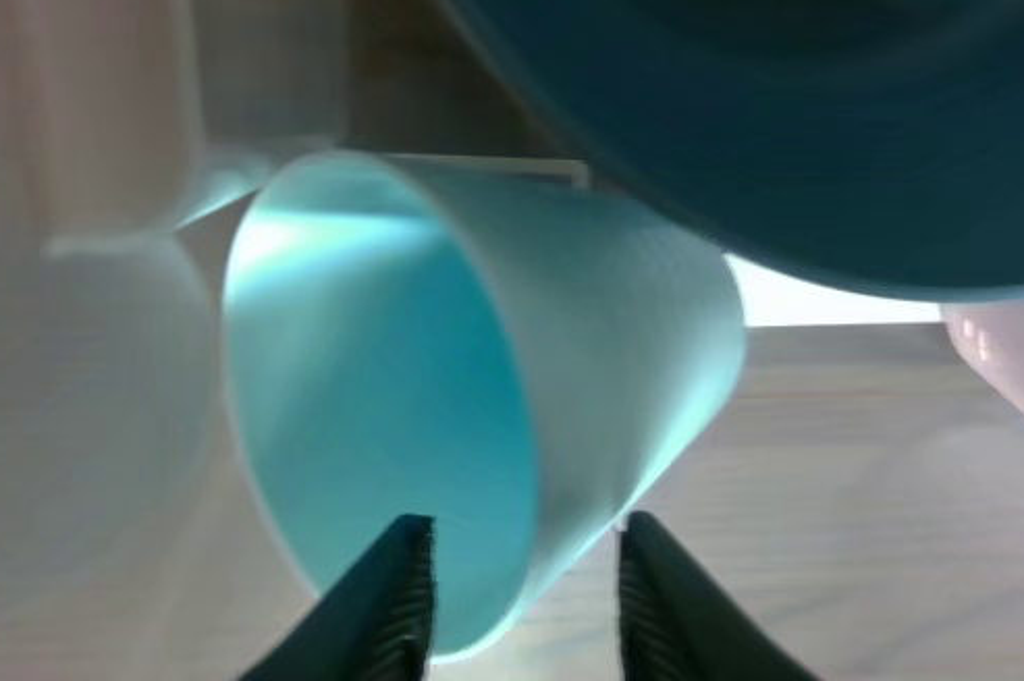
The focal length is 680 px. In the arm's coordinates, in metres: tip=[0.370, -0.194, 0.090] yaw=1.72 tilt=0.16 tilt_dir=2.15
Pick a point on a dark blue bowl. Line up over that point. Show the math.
Dark blue bowl: at (900, 133)
Spot straight below the gripper: (454, 296)
Error right in the image ≈ 0.074 m
Error up in the image ≈ 0.052 m
Image right, in the arm's axes = (cos(yaw), sin(yaw)) = (cos(1.72), sin(1.72)) = (-0.149, 0.989)
Image up, in the arm's axes = (-sin(yaw), cos(yaw)) = (-0.989, -0.149)
Move = error right · image right + error up · image up = 0.074 · (-0.149, 0.989) + 0.052 · (-0.989, -0.149) = (-0.062, 0.065) m
New position = tip + move = (0.370, -0.194) + (-0.062, 0.065) = (0.308, -0.129) m
Length of the move = √((-0.062)² + 0.065²) = 0.090 m
Already lined up (within 0.02 m)? 0.090 ≥ 0.02, so no
